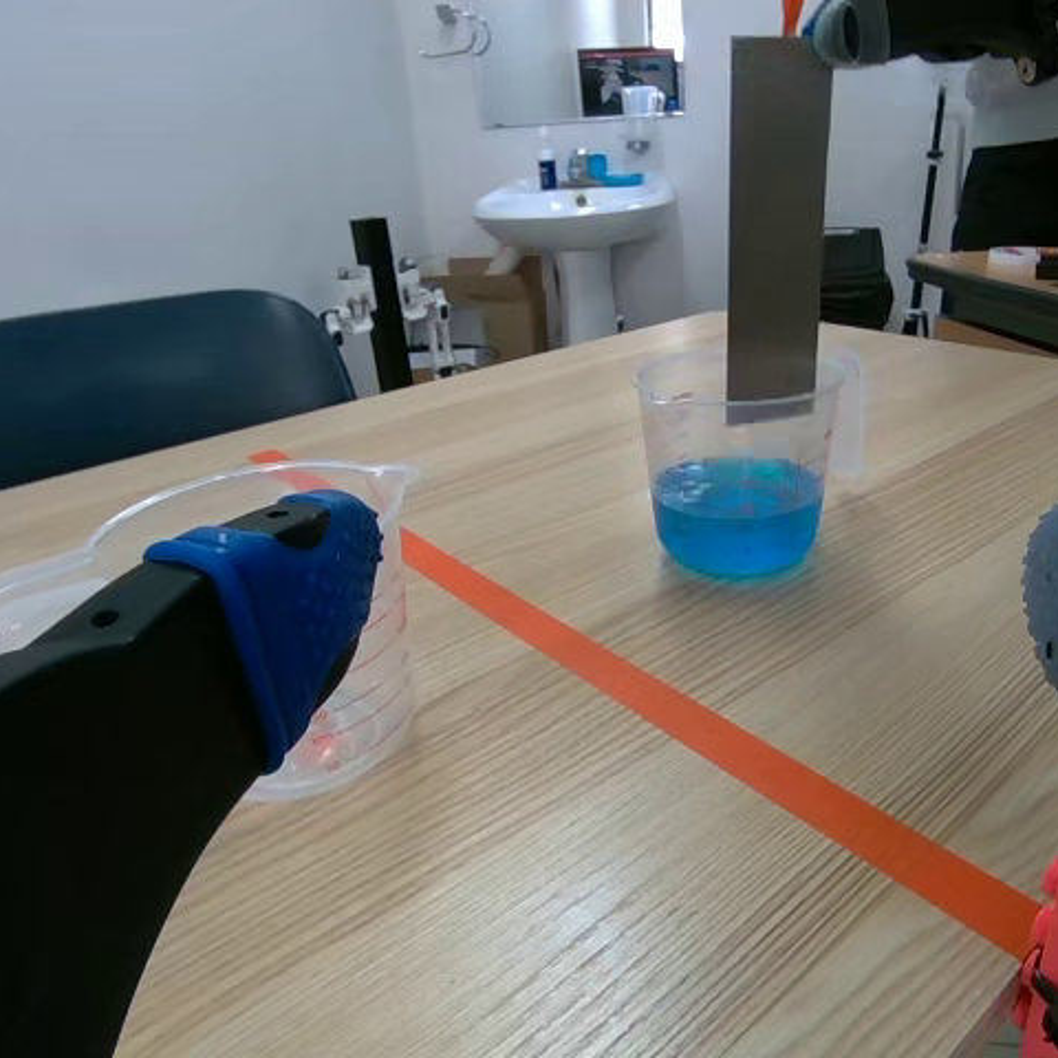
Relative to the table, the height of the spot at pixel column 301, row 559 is 6 in.
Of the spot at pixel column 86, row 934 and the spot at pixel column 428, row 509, the spot at pixel column 86, row 934 is higher.
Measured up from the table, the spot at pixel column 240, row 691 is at 5 in.
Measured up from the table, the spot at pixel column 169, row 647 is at 6 in.
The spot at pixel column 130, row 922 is 5 in above the table.
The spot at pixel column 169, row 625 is 6 in above the table.
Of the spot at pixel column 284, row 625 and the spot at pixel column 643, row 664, the spot at pixel column 284, row 625 is higher.
